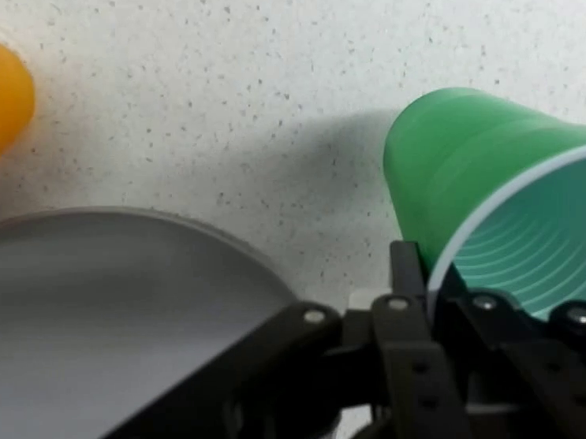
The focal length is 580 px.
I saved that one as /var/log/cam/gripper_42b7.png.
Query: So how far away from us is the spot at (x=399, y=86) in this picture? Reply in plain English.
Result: In this image, the depth of the spot at (x=399, y=86) is roughly 30.1 cm.
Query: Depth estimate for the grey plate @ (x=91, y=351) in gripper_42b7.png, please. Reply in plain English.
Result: The camera is separated from the grey plate @ (x=91, y=351) in gripper_42b7.png by 34.9 cm.
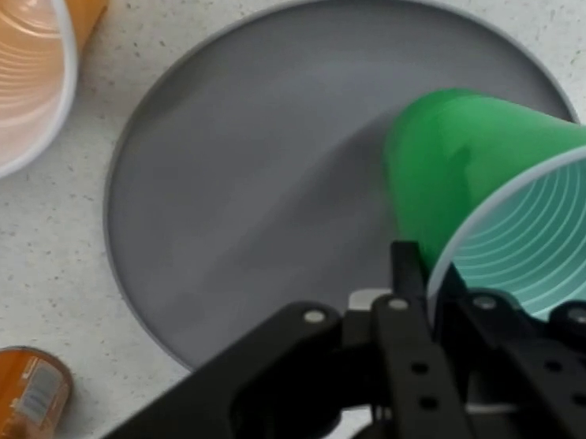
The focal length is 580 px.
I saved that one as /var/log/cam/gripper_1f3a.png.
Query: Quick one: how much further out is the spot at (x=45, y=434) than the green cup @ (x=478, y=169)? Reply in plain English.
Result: The extra depth of the spot at (x=45, y=434) over the green cup @ (x=478, y=169) is 19.0 cm.
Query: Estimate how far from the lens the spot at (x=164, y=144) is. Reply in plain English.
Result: The spot at (x=164, y=144) lies at roughly 29.5 cm from the camera.
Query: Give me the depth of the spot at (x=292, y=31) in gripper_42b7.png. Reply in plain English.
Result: The estimated depth of the spot at (x=292, y=31) in gripper_42b7.png from the camera is 29.0 cm.
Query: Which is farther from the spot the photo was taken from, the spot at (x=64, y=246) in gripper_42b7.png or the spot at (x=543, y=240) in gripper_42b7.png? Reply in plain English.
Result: Between the spot at (x=64, y=246) in gripper_42b7.png and the spot at (x=543, y=240) in gripper_42b7.png, the greater distance from the camera belongs to the spot at (x=64, y=246) in gripper_42b7.png.
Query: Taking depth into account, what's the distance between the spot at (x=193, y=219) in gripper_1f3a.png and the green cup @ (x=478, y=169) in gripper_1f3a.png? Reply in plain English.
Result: Going straight from the spot at (x=193, y=219) in gripper_1f3a.png to the green cup @ (x=478, y=169) in gripper_1f3a.png covers 19.9 cm.
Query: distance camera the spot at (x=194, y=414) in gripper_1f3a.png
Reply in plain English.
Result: Seen from the camera, the spot at (x=194, y=414) in gripper_1f3a.png lies at a depth of 9.2 cm.
